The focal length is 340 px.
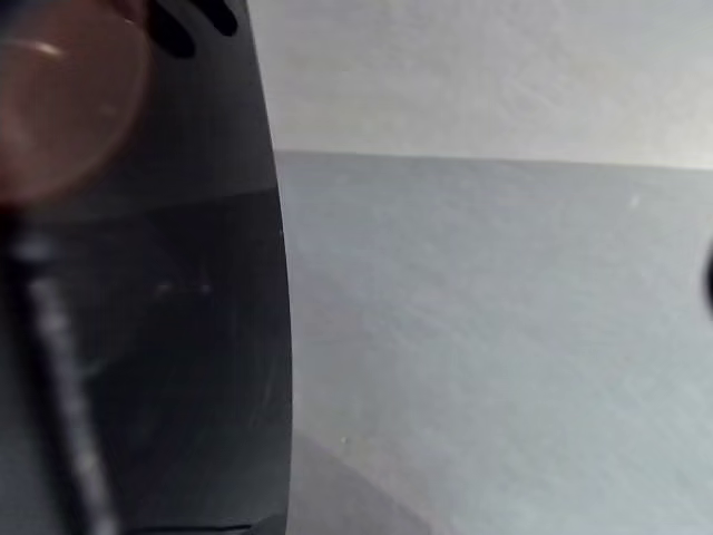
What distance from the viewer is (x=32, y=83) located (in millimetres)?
68

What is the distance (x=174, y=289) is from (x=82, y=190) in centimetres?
3.3

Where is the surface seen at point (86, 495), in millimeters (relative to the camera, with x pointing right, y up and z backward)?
(-59, -46, -71)

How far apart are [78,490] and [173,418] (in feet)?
0.068

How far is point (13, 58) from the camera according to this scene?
0.217 feet

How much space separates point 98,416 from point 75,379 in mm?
10

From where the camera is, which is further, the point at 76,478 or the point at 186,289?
the point at 186,289

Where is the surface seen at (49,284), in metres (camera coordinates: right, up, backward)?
(-0.057, -0.001, -0.061)

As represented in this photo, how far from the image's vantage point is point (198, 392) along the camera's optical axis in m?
0.091

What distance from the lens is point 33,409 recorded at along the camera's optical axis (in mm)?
61

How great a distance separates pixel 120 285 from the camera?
0.233 feet

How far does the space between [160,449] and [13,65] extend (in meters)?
0.088

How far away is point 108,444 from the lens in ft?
0.245

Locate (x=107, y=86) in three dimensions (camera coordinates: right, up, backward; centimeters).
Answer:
(-10.8, 8.0, -14.1)

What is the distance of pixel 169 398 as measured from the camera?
0.267 ft

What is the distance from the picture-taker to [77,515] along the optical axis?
68 mm

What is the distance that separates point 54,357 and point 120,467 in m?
0.035

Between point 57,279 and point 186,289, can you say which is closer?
point 57,279

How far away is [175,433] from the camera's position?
0.084m

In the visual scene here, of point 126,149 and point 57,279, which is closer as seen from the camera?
point 57,279
